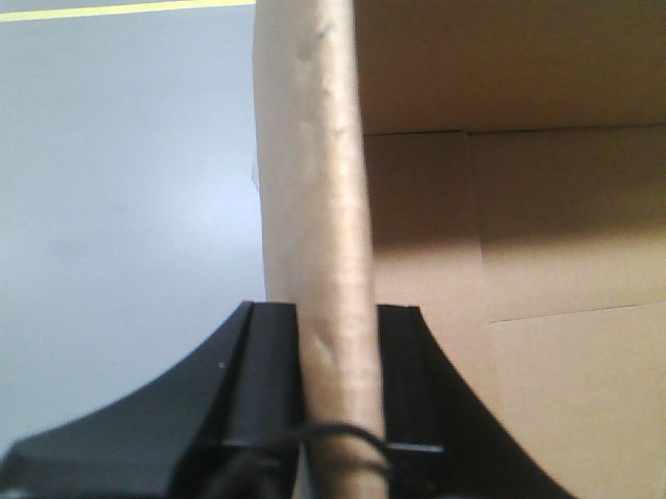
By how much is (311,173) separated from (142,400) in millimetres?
53

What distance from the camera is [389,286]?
1.053 ft

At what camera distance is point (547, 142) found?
1.169ft

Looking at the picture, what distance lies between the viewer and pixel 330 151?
0.319 ft

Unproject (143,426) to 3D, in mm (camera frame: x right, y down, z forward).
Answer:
(-22, 25, 64)

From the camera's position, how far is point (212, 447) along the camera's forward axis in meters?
0.069

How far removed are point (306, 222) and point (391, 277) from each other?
0.732 feet

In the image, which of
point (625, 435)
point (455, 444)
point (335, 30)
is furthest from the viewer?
point (625, 435)

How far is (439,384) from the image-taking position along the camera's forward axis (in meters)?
0.084

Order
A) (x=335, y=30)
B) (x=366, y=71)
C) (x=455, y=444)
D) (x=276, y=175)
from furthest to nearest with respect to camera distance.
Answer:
(x=366, y=71)
(x=276, y=175)
(x=335, y=30)
(x=455, y=444)

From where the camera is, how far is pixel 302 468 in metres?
0.094

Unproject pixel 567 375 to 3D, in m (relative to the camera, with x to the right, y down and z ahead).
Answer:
(0.153, 0.093, 0.326)

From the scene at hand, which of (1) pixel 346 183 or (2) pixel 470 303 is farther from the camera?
(2) pixel 470 303

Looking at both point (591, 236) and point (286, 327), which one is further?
point (591, 236)

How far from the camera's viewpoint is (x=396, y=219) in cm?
33.0

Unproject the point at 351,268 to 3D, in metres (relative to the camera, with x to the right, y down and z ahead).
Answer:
(0.005, 0.007, 0.092)

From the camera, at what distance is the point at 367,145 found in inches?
13.23

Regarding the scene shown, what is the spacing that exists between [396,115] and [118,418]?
0.257 meters

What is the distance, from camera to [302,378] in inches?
3.60

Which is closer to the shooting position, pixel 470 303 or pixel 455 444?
pixel 455 444

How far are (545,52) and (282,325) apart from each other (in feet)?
0.688

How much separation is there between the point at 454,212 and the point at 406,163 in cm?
4.5
